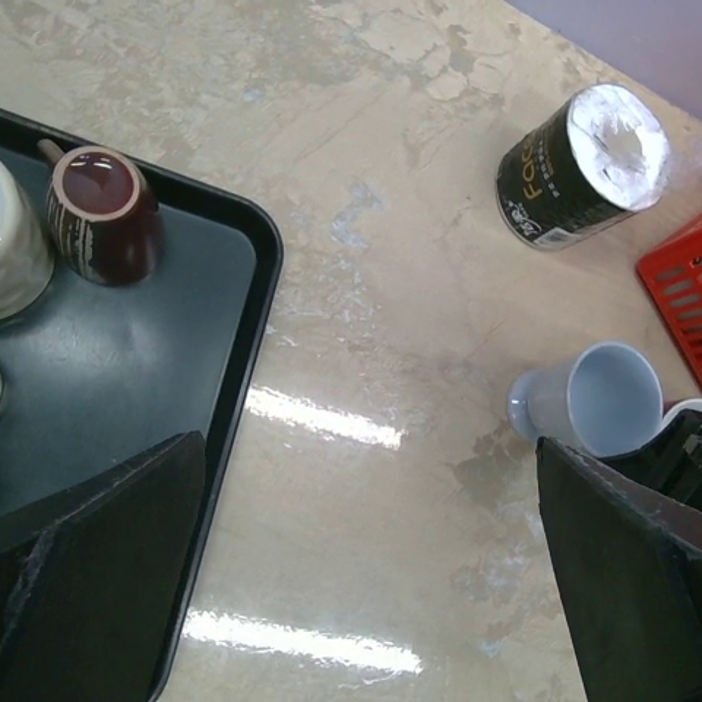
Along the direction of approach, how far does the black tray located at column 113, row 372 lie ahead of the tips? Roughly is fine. 16 cm forward.
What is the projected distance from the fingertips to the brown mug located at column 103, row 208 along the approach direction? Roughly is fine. 18 cm forward.
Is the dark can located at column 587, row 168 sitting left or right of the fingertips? For the dark can located at column 587, row 168, it's right.
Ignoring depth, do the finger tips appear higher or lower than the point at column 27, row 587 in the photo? The finger tips are higher in the photo.
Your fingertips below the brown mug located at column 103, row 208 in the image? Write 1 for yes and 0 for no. 1.
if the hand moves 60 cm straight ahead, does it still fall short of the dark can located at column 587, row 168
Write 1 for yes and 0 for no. 0
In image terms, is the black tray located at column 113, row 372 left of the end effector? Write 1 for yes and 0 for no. 1
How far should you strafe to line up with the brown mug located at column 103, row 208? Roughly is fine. Roughly 15 cm left.
